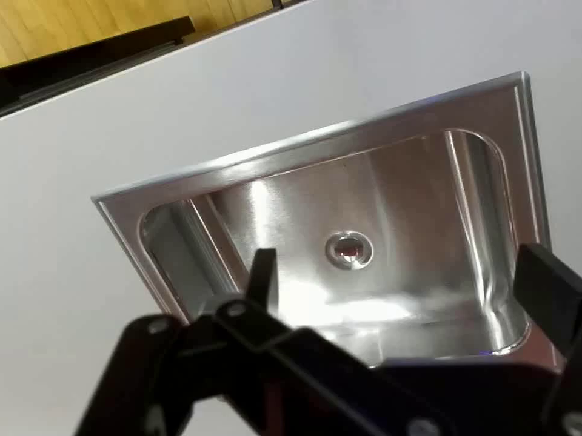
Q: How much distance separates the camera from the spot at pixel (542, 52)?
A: approx. 14.5 in
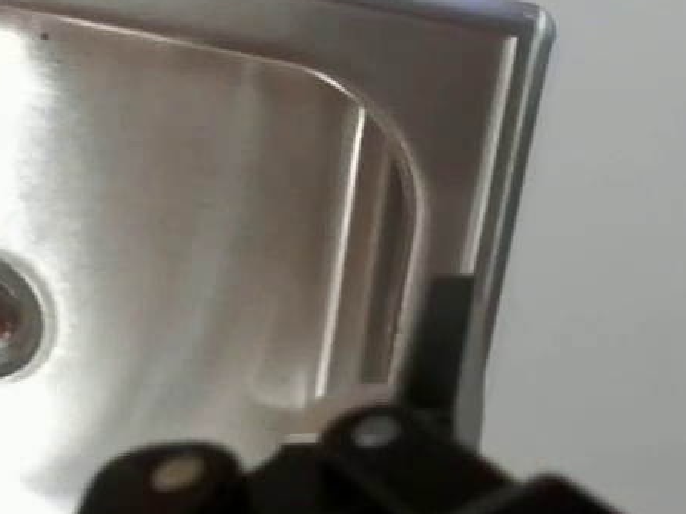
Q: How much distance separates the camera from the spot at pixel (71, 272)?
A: approx. 16.6 in
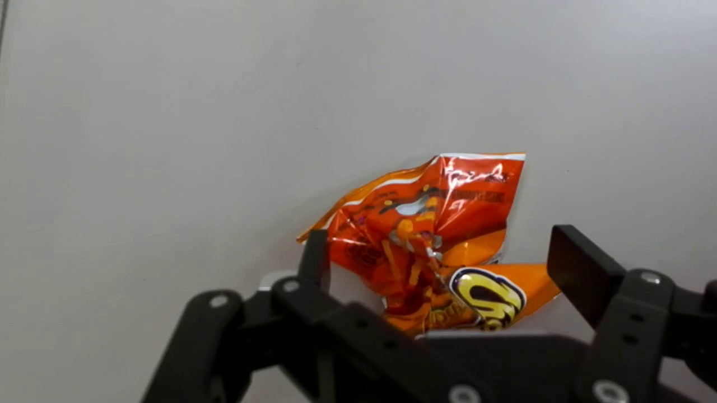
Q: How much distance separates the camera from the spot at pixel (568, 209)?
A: approx. 9.2 in
